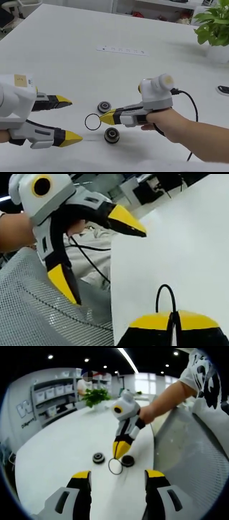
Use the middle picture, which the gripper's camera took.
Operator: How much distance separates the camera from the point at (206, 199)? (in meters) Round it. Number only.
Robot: 0.35
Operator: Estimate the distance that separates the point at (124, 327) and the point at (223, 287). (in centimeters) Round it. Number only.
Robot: 14
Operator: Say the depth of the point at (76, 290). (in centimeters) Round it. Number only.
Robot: 17
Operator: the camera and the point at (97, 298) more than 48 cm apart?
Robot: no
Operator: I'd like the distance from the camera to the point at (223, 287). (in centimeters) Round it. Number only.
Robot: 16
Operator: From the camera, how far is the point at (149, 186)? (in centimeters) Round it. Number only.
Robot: 297
